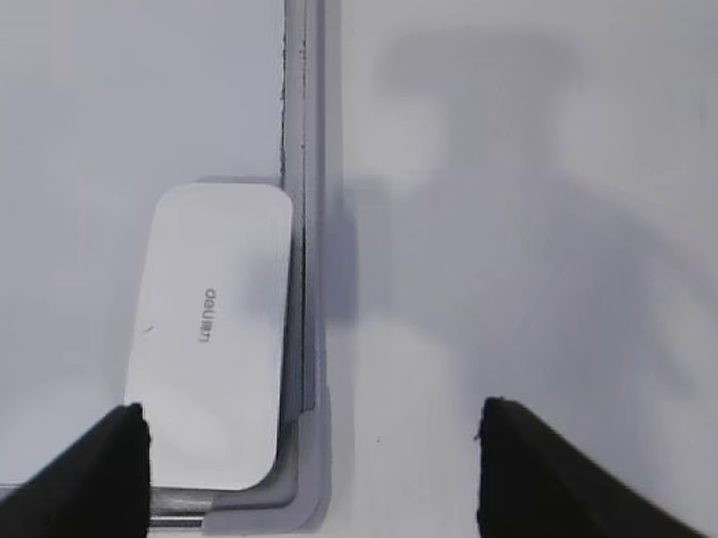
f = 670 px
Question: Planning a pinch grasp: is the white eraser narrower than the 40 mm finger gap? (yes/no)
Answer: No

